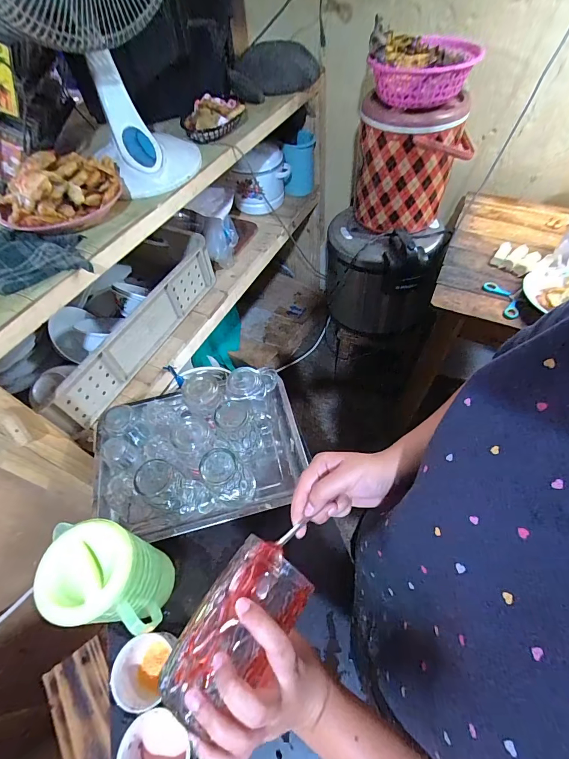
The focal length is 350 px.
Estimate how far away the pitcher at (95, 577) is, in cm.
48.0
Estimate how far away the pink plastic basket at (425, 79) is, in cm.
89.4
